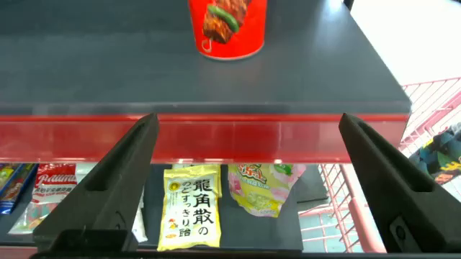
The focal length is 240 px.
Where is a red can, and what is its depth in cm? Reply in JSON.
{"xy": [227, 20], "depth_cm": 17.6}
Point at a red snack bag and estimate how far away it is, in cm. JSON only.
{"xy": [55, 180], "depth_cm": 54.8}
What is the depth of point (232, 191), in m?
0.523
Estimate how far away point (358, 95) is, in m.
0.155
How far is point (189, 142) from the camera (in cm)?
16.4
